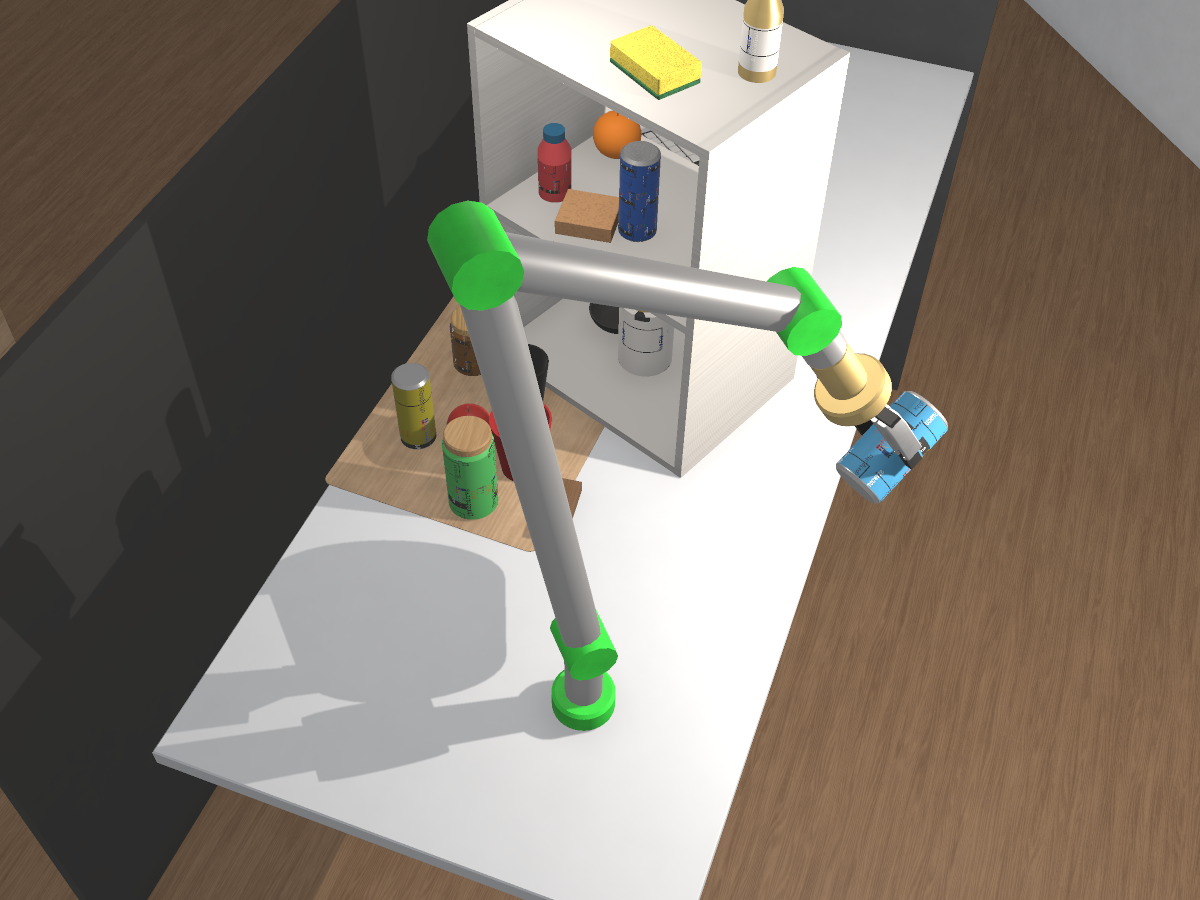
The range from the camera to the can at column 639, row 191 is one hundred seventy-five centimetres.
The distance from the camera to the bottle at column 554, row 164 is one hundred eighty-three centimetres.
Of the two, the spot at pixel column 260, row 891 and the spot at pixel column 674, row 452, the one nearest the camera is the spot at pixel column 674, row 452.
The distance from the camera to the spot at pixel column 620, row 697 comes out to one hundred sixty-nine centimetres.
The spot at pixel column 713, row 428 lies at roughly one hundred ninety-two centimetres from the camera.
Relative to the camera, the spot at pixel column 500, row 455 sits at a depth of one hundred eighty-eight centimetres.
